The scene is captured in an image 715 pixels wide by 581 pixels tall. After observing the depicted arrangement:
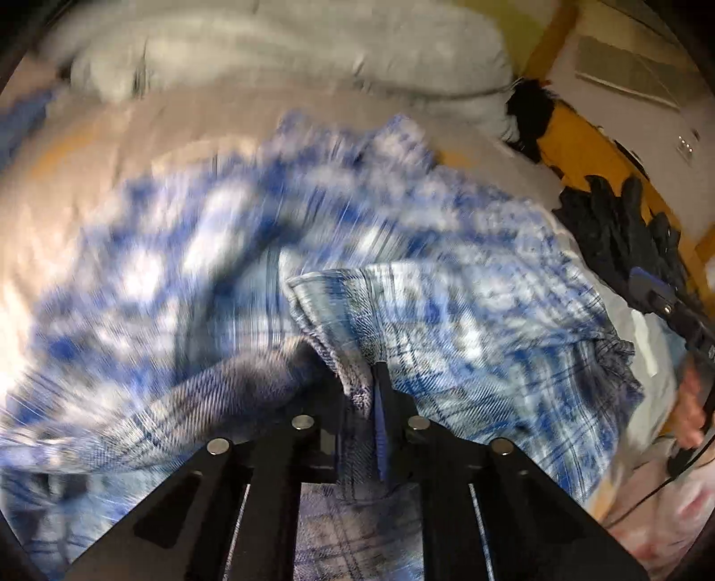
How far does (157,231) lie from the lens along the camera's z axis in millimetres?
162

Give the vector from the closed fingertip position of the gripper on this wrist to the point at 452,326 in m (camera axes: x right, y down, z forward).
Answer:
(0.061, -0.017, 0.032)

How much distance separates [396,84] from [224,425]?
2.103 ft

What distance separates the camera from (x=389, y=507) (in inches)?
4.00

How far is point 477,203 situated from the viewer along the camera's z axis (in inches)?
11.31

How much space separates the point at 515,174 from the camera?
0.433 meters

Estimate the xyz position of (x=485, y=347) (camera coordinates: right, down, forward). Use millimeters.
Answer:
(85, 32, 163)

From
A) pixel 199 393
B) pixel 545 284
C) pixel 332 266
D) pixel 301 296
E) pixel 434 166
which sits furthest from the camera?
pixel 434 166

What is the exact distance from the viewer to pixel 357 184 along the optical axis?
9.53 inches

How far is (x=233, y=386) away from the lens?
10.9 cm

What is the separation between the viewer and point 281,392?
0.118m

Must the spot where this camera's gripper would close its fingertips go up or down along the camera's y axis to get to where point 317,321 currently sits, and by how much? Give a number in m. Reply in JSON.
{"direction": "up", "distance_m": 0.024}

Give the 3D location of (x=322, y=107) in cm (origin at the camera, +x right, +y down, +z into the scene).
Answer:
(-5.4, -31.6, 37.4)

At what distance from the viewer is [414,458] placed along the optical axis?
6.9 centimetres

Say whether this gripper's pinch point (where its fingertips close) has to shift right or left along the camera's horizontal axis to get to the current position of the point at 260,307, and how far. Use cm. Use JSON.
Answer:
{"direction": "left", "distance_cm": 5.4}

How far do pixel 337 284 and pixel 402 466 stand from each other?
0.095m

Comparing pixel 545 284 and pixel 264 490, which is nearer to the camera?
pixel 264 490

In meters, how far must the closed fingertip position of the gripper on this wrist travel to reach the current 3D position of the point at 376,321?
0.028

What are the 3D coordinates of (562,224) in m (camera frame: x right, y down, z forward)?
(0.368, -0.131, 0.372)

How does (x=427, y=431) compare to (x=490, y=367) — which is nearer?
(x=427, y=431)

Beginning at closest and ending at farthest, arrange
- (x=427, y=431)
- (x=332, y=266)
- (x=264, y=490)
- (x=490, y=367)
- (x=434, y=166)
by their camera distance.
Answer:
(x=264, y=490) → (x=427, y=431) → (x=490, y=367) → (x=332, y=266) → (x=434, y=166)

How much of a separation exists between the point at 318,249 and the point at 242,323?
0.252 feet

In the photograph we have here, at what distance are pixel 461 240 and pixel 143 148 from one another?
38.2 cm

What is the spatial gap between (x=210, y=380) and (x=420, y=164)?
309 mm

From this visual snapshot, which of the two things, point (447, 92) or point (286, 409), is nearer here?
point (286, 409)

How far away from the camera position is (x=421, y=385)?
136mm

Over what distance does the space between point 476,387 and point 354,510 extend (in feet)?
0.314
